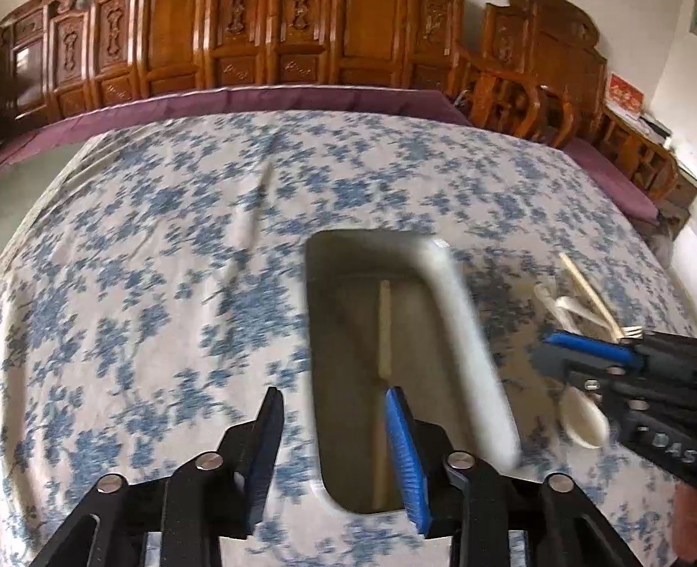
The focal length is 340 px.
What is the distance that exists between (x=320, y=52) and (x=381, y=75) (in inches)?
9.37

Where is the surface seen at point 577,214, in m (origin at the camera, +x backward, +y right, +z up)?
(-0.486, 0.394, 0.127)

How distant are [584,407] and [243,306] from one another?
324 mm

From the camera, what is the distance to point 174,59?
3.037 feet

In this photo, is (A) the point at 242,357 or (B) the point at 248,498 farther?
(A) the point at 242,357

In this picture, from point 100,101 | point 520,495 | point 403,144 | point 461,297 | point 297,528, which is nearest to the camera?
point 520,495

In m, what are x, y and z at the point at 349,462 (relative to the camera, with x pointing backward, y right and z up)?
(-0.208, 0.002, -0.120)

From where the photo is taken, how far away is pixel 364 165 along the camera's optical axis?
18.18 inches

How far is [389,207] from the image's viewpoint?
15.75 inches

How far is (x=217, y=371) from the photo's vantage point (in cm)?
24.0

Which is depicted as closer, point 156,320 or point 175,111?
point 156,320

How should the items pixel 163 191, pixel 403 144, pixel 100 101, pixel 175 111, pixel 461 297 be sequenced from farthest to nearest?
pixel 100 101, pixel 175 111, pixel 403 144, pixel 163 191, pixel 461 297

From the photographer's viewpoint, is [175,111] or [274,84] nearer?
[175,111]

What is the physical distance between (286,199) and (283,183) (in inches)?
1.45

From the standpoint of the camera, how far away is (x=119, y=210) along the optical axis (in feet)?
1.16

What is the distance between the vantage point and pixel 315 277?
29.4 centimetres

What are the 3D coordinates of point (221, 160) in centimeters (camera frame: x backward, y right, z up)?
(-44.0, -17.8, 17.8)

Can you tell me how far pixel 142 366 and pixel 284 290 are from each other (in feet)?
0.46

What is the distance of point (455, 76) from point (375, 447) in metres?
1.29

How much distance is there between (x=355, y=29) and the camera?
974 mm

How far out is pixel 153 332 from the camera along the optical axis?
0.25 meters

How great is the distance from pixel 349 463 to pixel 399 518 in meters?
0.05

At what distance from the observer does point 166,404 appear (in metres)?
0.21
